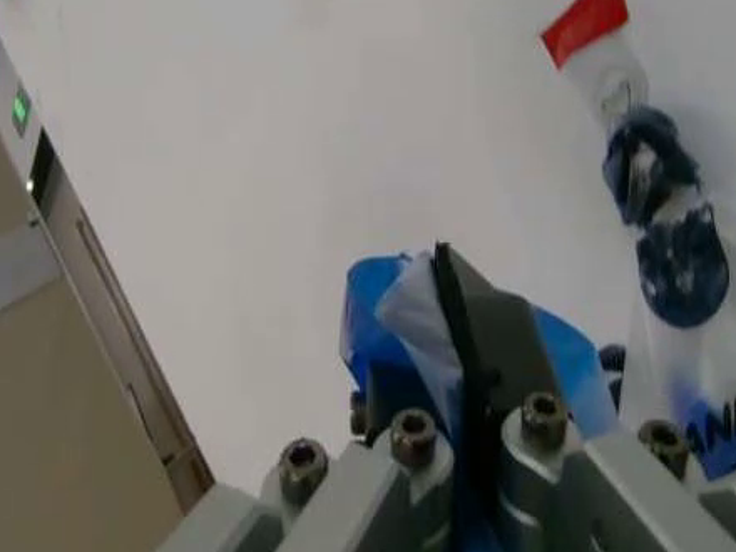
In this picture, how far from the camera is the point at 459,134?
Roughly 18.7 in.
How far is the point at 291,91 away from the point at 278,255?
Looks like 6.1 in.
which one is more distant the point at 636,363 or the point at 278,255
The farther one is the point at 278,255.
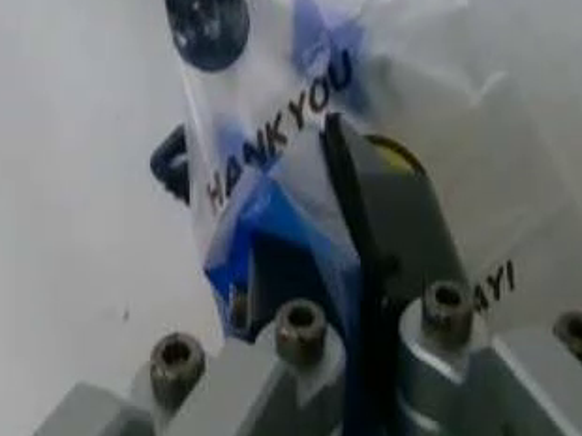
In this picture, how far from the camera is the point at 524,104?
Roughly 16.0 in.
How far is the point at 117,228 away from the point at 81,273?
Looks like 2.3 in.
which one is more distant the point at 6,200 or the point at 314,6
The farther one is the point at 6,200.
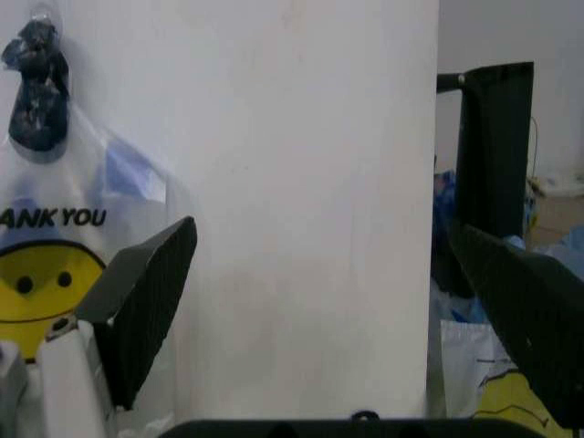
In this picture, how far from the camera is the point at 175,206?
Roughly 16.2 in.
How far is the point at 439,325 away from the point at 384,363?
Looks like 4.0 in.
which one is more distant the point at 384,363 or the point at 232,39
The farther one is the point at 384,363.
